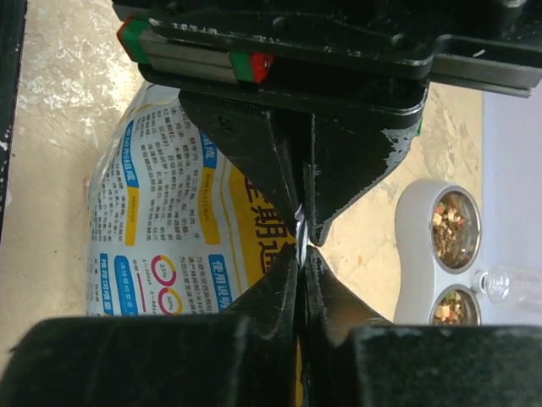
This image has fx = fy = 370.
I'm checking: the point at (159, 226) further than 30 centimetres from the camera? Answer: No
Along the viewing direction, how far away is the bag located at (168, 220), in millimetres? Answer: Close to 201 millimetres.
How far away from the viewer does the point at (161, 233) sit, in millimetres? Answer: 204 millimetres.
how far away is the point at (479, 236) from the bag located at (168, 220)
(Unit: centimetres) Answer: That's roughly 53.4 centimetres.
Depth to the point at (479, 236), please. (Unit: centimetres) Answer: Looks like 56.2 centimetres.
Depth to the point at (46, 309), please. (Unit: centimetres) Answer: Somewhere near 33.0 centimetres.
